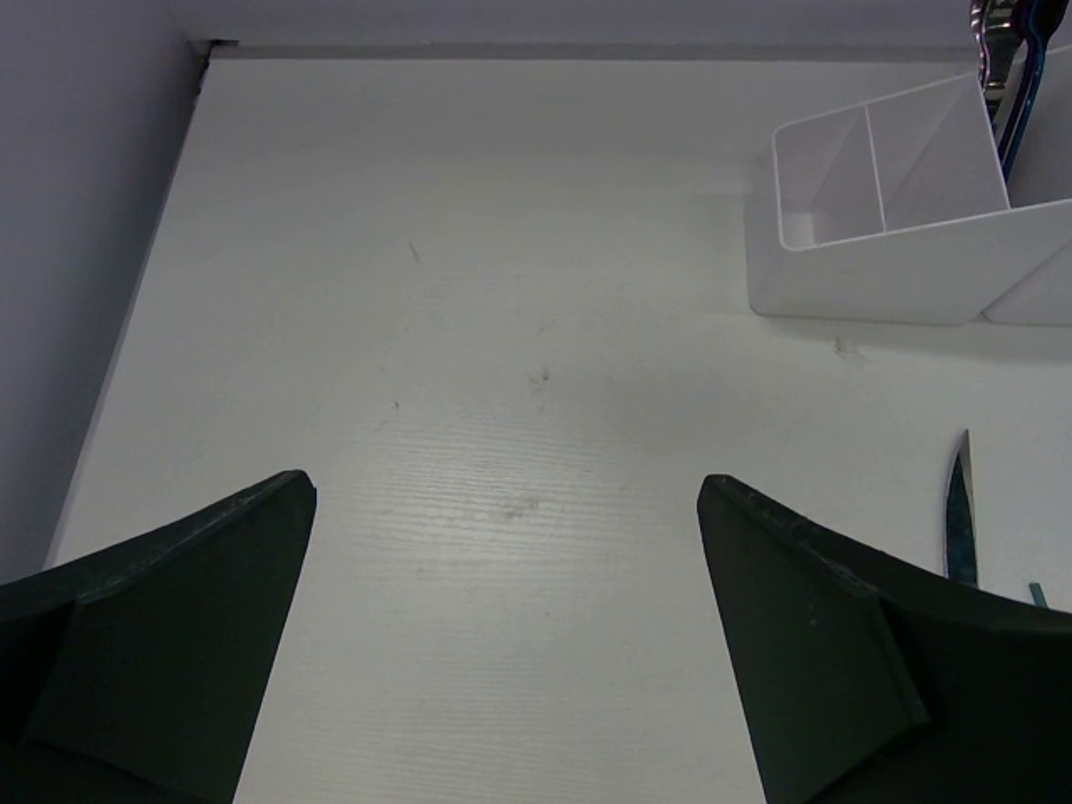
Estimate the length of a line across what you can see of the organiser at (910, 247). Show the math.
Actual span ≈ 13.4 cm
Edges: (908, 91), (908, 320)
Span in pixels = 320 − 91 = 229 px
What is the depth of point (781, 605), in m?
0.102
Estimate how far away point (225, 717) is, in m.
0.108
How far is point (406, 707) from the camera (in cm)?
34.5
